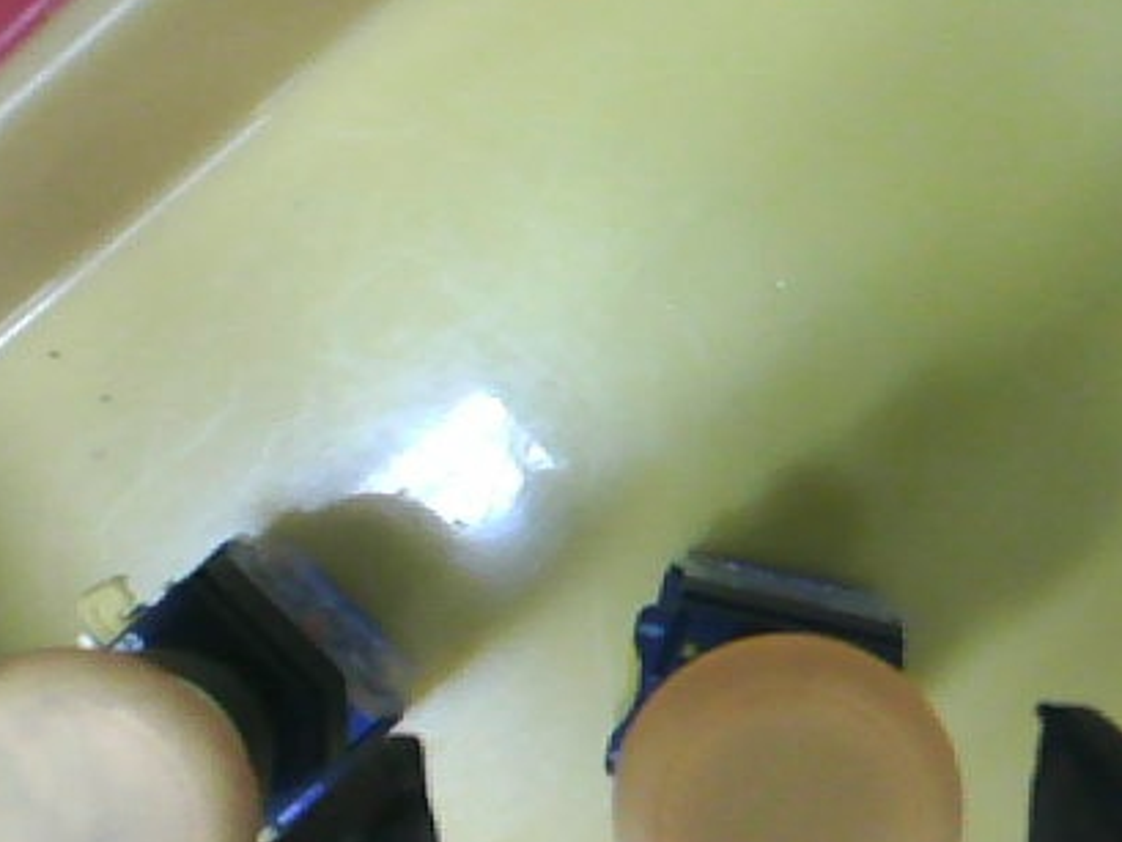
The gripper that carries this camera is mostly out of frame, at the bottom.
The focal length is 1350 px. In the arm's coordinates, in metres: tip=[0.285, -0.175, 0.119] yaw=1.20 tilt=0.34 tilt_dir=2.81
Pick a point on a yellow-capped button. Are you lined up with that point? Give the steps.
Yellow-capped button: at (788, 799)
Where the gripper would land: (759, 745)
Offset right in the image ≈ 0.003 m
Offset up in the image ≈ -0.006 m
Image right, in the arm's axes = (cos(yaw), sin(yaw)) = (cos(1.20), sin(1.20)) = (0.362, 0.932)
Image up, in the arm's axes = (-sin(yaw), cos(yaw)) = (-0.932, 0.362)
Move = offset right × image right + offset up × image up = 0.003 × (0.362, 0.932) + (-0.006) × (-0.932, 0.362) = (0.007, 0.001) m
Target = tip + move = (0.285, -0.175) + (0.007, 0.001) = (0.292, -0.174) m
Length of the move = √(0.007² + 0.001²) = 0.007 m
Lined up (within 0.02 m)? 0.007 < 0.02, so yes
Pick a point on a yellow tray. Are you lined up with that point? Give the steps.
Yellow tray: at (1035, 193)
Where the gripper would land: (759, 745)
Offset right in the image ≈ 0.046 m
Offset up in the image ≈ 0.072 m
Image right, in the arm's axes = (cos(yaw), sin(yaw)) = (cos(1.20), sin(1.20)) = (0.362, 0.932)
Image up, in the arm's axes = (-sin(yaw), cos(yaw)) = (-0.932, 0.362)
Move = offset right × image right + offset up × image up = 0.046 × (0.362, 0.932) + 0.072 × (-0.932, 0.362) = (-0.050, 0.069) m
Target = tip + move = (0.285, -0.175) + (-0.050, 0.069) = (0.235, -0.106) m
Length of the move = √((-0.050)² + 0.069²) = 0.085 m
Lined up (within 0.02 m)? 0.085 ≥ 0.02, so no
